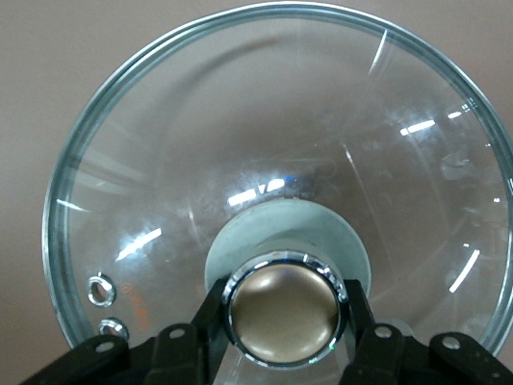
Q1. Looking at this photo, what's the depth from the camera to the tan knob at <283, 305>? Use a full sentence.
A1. The camera is separated from the tan knob at <283, 305> by 129 mm.

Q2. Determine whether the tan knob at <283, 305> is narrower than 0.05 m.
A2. yes

